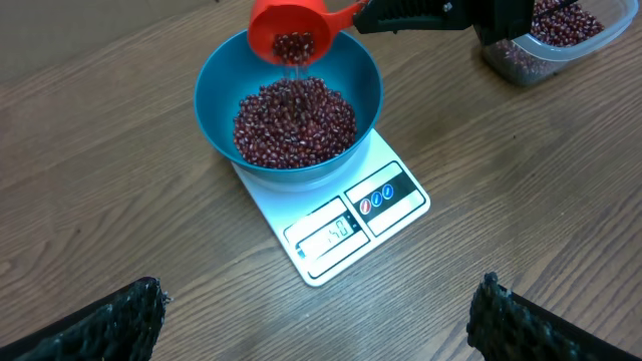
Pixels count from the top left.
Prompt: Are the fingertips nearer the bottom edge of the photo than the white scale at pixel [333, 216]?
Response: yes

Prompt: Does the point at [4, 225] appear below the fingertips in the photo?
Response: no

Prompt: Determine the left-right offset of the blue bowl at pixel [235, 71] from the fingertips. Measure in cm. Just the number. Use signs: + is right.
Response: -8.9

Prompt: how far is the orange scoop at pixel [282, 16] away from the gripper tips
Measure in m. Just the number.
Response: 0.208

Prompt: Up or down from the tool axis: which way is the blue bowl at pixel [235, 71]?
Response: up

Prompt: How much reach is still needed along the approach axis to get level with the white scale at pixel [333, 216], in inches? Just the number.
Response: 8.2

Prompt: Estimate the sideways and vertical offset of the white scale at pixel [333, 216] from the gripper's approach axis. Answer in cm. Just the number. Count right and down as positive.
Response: 1.2, 10.3

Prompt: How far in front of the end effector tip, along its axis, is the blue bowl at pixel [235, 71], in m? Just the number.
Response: 0.277

